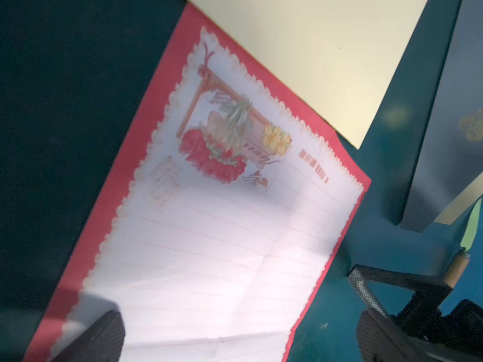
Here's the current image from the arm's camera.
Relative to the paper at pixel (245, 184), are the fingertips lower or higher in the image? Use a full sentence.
In the image, the fingertips appear lower than the paper at pixel (245, 184).
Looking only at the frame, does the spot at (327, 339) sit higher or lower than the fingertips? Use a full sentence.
In the frame, the spot at (327, 339) appears lower than the fingertips.
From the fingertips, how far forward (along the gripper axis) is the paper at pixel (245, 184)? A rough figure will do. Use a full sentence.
Moving straight along its axis, the tool tip reaches the level of the paper at pixel (245, 184) after 35 millimeters.
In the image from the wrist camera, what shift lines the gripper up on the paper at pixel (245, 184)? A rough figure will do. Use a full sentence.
To aim the arm at the paper at pixel (245, 184), jog it 2 millimeters right and 34 millimeters up.
